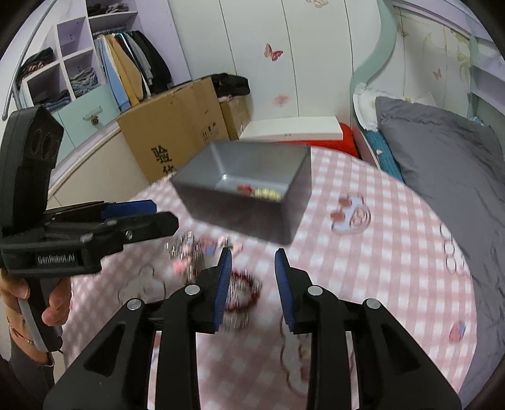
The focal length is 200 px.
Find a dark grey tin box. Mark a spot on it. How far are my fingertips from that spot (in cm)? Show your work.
Where the fingertips would meet: pixel (253, 259), depth ~ 12.9 cm
Dark grey tin box: pixel (230, 161), depth ~ 27.7 cm
Ahead = object depth - fingertip depth = 27.7 - 12.9 = 14.8 cm
Right of the fingertips ~ -3.2 cm
Down from the fingertips ~ -10.0 cm
Straight-line distance = sqrt(ahead**2 + right**2 + down**2) = sqrt(14.8**2 + (-3.2)**2 + (-10.0)**2) = 18.1 cm
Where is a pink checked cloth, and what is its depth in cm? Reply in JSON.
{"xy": [367, 238], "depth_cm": 17.9}
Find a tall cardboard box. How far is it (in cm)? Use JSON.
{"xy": [167, 128], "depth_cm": 74.5}
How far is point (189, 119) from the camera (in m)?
0.715
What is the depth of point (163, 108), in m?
0.669
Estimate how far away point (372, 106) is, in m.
0.883
